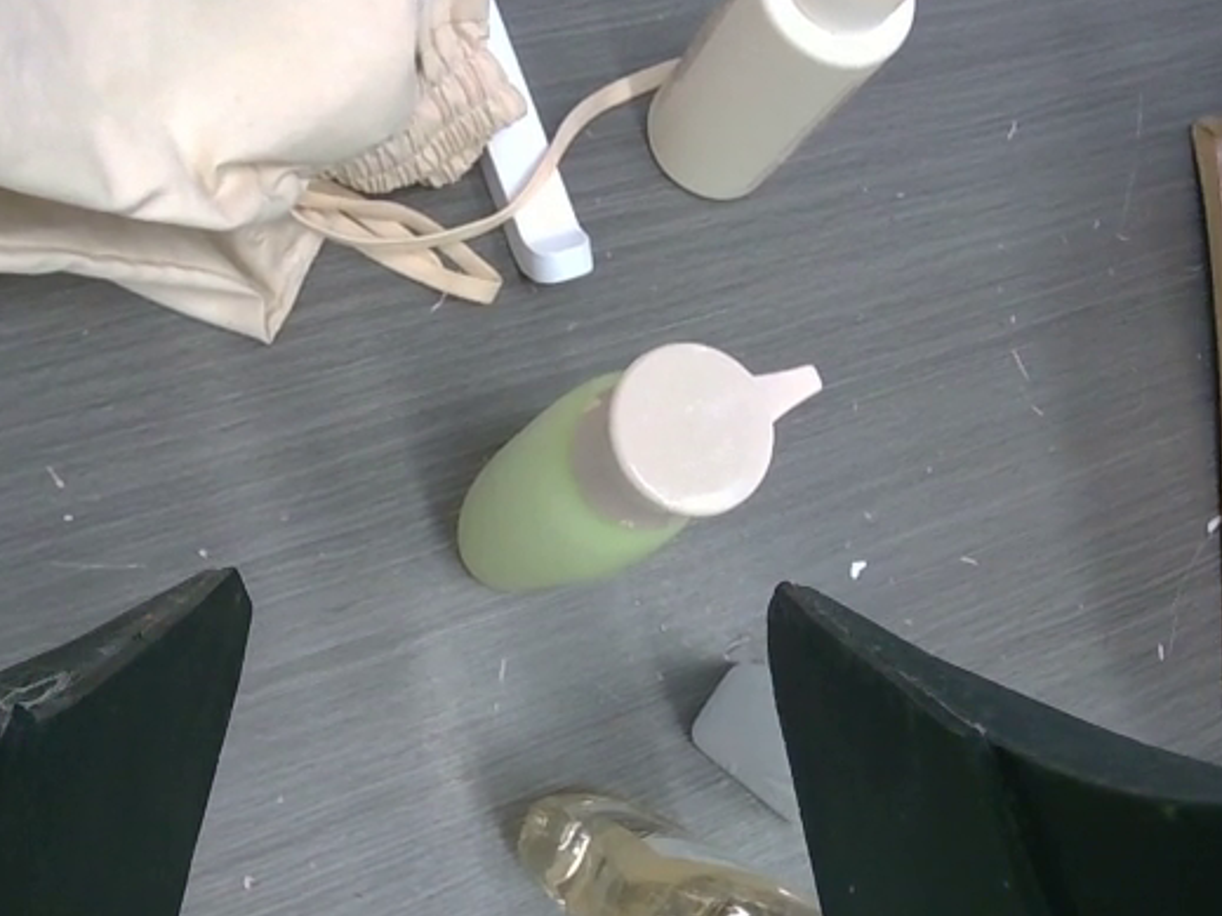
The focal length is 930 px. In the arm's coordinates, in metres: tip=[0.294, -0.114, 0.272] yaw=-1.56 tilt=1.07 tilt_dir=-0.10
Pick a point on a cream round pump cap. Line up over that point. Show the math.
Cream round pump cap: pixel (693, 417)
Spot straight below the gripper: (385, 630)
Gap right in the picture ≈ 0.068 m
Gap up in the picture ≈ 0.053 m
Picture right, in the arm's axes = (cos(yaw), sin(yaw)) = (cos(-1.56), sin(-1.56)) = (0.011, -1.000)
Picture up, in the arm's axes = (-sin(yaw), cos(yaw)) = (1.000, 0.011)
Move = gap right × picture right + gap up × picture up = 0.068 × (0.011, -1.000) + 0.053 × (1.000, 0.011) = (0.054, -0.067) m
Goal = tip + move = (0.294, -0.114) + (0.054, -0.067) = (0.348, -0.181) m
Distance to move = √(0.054² + (-0.067)²) = 0.086 m
Already lined up (within 0.02 m)? 0.086 ≥ 0.02, so no
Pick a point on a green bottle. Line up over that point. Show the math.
Green bottle: pixel (651, 448)
Spot straight below the gripper: (385, 630)
Gap right in the picture ≈ 0.055 m
Gap up in the picture ≈ 0.044 m
Picture right, in the arm's axes = (cos(yaw), sin(yaw)) = (cos(-1.56), sin(-1.56)) = (0.011, -1.000)
Picture up, in the arm's axes = (-sin(yaw), cos(yaw)) = (1.000, 0.011)
Move = gap right × picture right + gap up × picture up = 0.055 × (0.011, -1.000) + 0.044 × (1.000, 0.011) = (0.045, -0.055) m
Goal = tip + move = (0.294, -0.114) + (0.045, -0.055) = (0.339, -0.169) m
Distance to move = √(0.045² + (-0.055)²) = 0.071 m
Already lined up (within 0.02 m)? 0.071 ≥ 0.02, so no
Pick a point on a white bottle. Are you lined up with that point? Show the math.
White bottle: pixel (818, 10)
Spot straight below the gripper: (385, 630)
Gap right in the picture ≈ 0.142 m
Gap up in the picture ≈ 0.226 m
Picture right, in the arm's axes = (cos(yaw), sin(yaw)) = (cos(-1.56), sin(-1.56)) = (0.011, -1.000)
Picture up, in the arm's axes = (-sin(yaw), cos(yaw)) = (1.000, 0.011)
Move = gap right × picture right + gap up × picture up = 0.142 × (0.011, -1.000) + 0.226 × (1.000, 0.011) = (0.228, -0.140) m
Goal = tip + move = (0.294, -0.114) + (0.228, -0.140) = (0.522, -0.254) m
Distance to move = √(0.228² + (-0.140)²) = 0.268 m
Lined up (within 0.02 m)? 0.268 ≥ 0.02, so no
